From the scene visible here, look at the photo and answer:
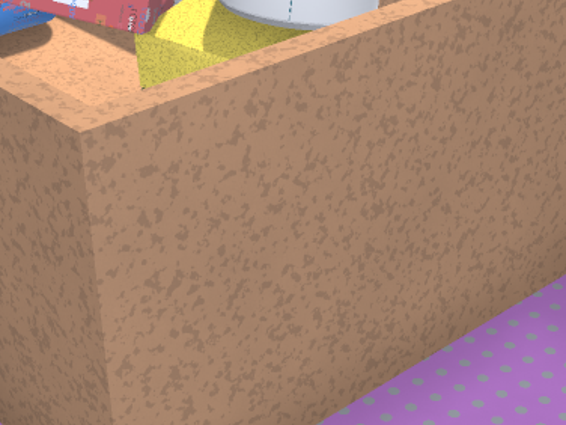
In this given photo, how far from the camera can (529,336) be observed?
1.815ft

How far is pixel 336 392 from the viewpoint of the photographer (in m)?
0.501

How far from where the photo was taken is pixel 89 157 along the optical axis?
0.365 m

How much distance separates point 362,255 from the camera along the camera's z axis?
47.7 cm

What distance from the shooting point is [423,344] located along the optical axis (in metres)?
0.534

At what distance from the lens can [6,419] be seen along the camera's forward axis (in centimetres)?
49.6

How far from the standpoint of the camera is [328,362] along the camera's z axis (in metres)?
0.489

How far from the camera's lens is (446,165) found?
49.4 centimetres

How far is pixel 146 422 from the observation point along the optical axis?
426mm
